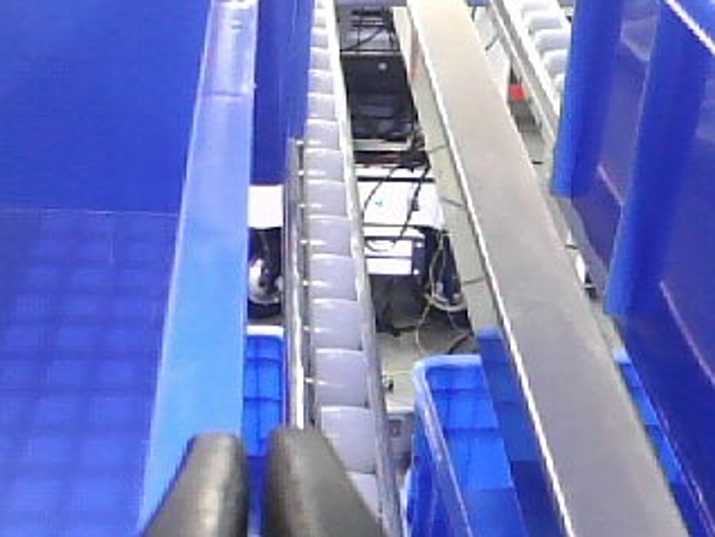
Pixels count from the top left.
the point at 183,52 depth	48 cm.
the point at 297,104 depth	58 cm.
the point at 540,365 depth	39 cm.
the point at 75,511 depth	36 cm.
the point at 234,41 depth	33 cm.
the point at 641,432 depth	36 cm.
